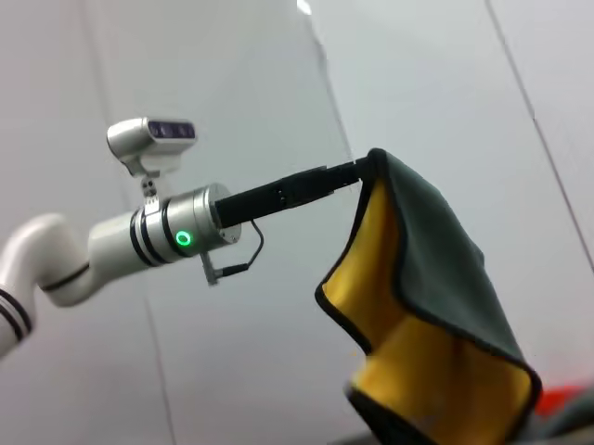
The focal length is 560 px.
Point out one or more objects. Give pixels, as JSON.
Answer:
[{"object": "towel", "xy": [436, 307]}]

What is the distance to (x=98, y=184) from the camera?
2.666ft

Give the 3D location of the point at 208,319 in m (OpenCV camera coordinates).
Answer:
(-0.139, 0.141, 0.829)

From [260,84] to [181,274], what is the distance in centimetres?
35.7

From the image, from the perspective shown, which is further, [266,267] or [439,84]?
[266,267]

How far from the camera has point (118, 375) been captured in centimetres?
76.0

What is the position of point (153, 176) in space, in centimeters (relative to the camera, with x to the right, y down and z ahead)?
(-13.7, -4.4, 51.8)

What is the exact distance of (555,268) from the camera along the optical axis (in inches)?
25.95

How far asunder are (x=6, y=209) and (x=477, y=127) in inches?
24.68

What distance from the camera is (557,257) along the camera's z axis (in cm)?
65.5

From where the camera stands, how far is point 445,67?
2.428ft

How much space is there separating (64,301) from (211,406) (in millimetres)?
352

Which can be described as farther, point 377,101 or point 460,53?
point 377,101

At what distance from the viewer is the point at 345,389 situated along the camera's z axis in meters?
0.87

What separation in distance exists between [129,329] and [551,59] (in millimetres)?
631

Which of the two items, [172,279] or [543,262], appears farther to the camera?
[172,279]

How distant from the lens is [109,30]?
878 mm

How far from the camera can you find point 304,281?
0.91 metres
